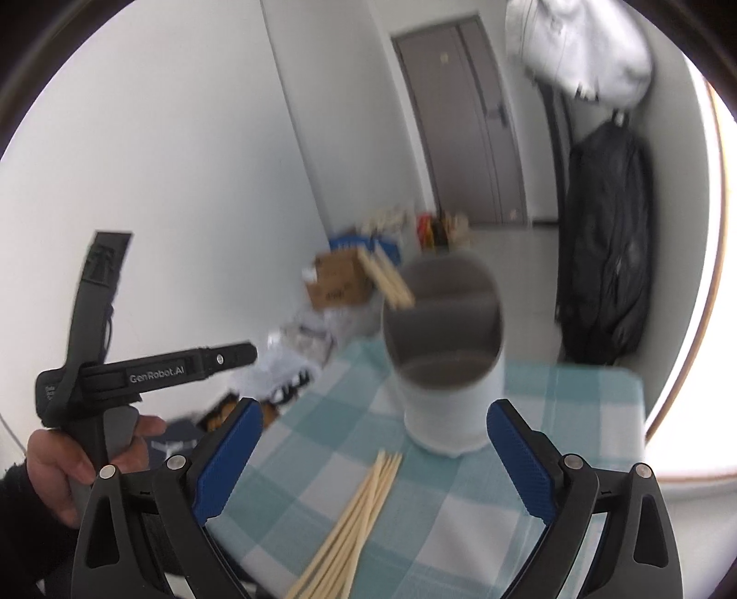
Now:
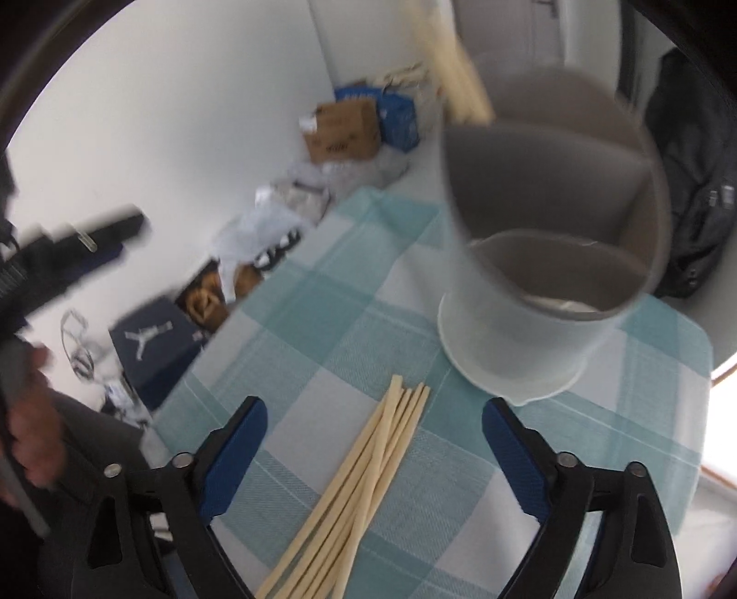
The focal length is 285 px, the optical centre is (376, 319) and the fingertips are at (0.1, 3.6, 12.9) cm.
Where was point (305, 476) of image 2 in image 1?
[326, 513]
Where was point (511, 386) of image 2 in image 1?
[449, 445]
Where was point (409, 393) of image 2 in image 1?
[390, 458]
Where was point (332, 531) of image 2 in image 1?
[343, 544]
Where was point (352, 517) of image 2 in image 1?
[356, 533]
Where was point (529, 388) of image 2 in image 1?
[459, 443]
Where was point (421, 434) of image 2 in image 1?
[398, 481]
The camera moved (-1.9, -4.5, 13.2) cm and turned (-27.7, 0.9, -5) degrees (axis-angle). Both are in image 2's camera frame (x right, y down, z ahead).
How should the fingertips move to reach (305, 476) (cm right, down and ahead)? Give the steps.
In image 1: (326, 513)
Lens distortion: too large to triangulate
Estimated depth ~ 16.3 cm
Right of the camera ~ -4.7 cm
Down from the camera ~ 10.3 cm
Offset = (right, down, depth) - fingertips = (-4.7, 10.3, 16.3) - (0.1, 3.6, 12.9) = (-4.8, 6.7, 3.4) cm
Is that point where the fingertips would close? no
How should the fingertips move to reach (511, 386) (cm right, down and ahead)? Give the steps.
In image 1: (449, 445)
Lens distortion: too large to triangulate
Estimated depth ~ 15.0 cm
Right of the camera ~ 7.9 cm
Down from the camera ~ 3.9 cm
Offset = (right, down, depth) - fingertips = (7.9, 3.9, 15.0) - (0.1, 3.6, 12.9) = (7.8, 0.3, 2.1) cm
Is that point where the fingertips would close? no
